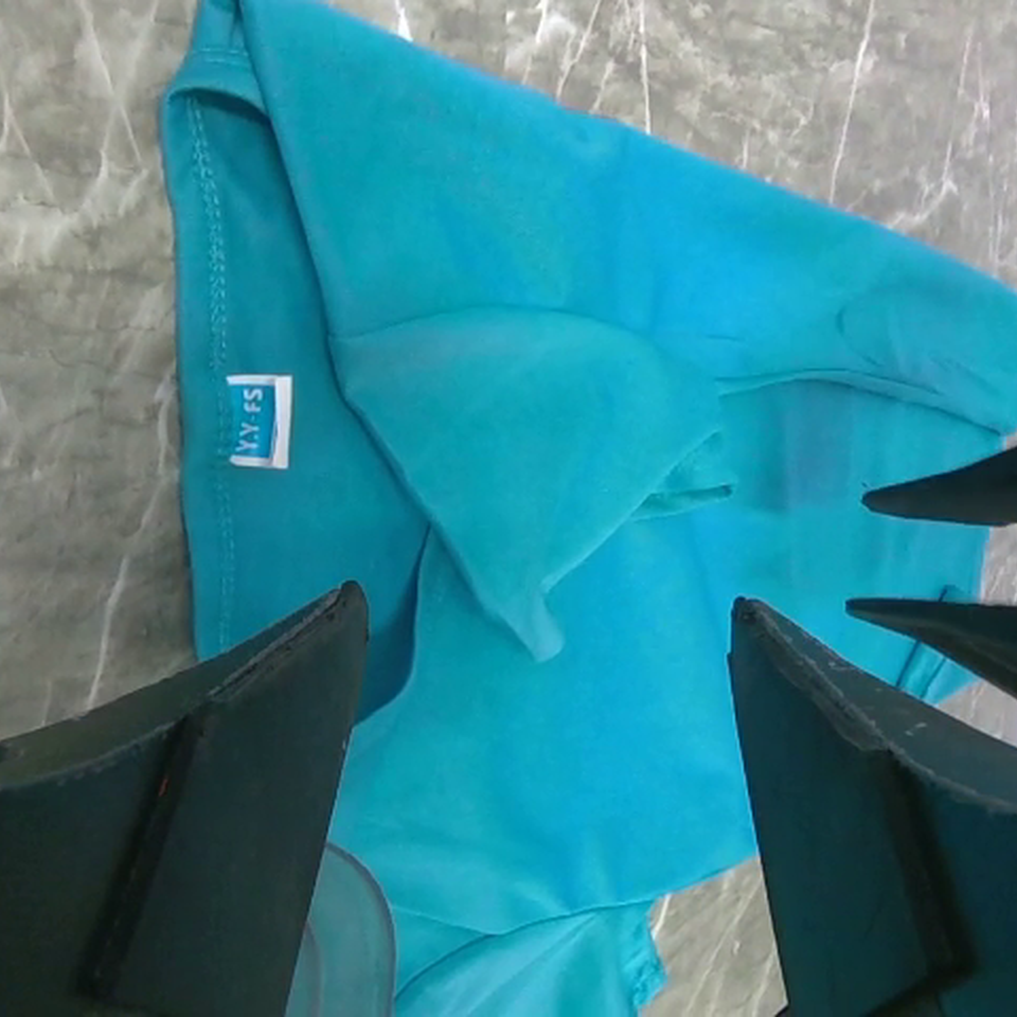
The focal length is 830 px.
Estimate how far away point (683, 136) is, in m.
0.34
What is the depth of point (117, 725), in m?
0.09
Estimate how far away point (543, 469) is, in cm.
28.1
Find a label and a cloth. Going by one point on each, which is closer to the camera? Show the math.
Label: pixel (259, 397), depth ≈ 22.9 cm
Cloth: pixel (532, 371), depth ≈ 27.6 cm
Depths: 22.9 < 27.6
Closer to the camera: label
